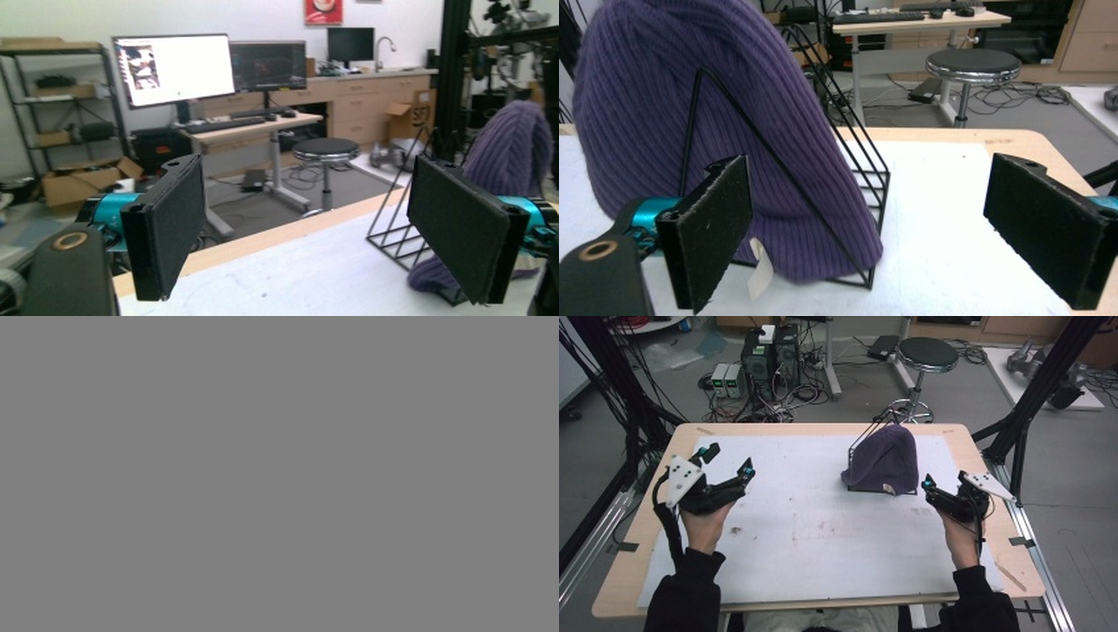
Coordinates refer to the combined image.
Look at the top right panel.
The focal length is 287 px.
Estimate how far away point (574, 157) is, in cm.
45.5
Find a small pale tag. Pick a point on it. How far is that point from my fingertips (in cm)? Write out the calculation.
Where the fingertips would meet: at (860, 179), depth ≈ 11.2 cm
Small pale tag: at (758, 272), depth ≈ 22.5 cm
Forward = object depth - fingertip depth = 22.5 - 11.2 = 11.3 cm
Right of the fingertips ≈ -7.1 cm
Down from the fingertips ≈ 8.2 cm
Distance = √(forward² + right² + down²) = √(11.3² + (-7.1)² + 8.2²) = 15.7 cm
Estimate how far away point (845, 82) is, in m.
2.499
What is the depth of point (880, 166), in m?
0.382
